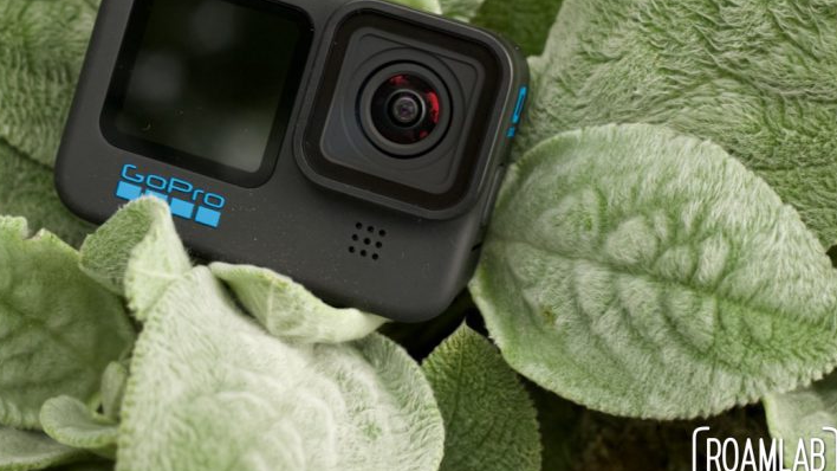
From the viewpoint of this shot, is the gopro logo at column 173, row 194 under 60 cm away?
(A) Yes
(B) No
A
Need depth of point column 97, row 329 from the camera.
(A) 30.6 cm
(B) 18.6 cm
A
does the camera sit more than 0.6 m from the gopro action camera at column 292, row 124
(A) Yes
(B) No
B
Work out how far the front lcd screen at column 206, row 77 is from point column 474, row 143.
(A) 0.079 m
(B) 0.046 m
B
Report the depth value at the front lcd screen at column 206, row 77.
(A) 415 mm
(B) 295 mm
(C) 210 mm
B
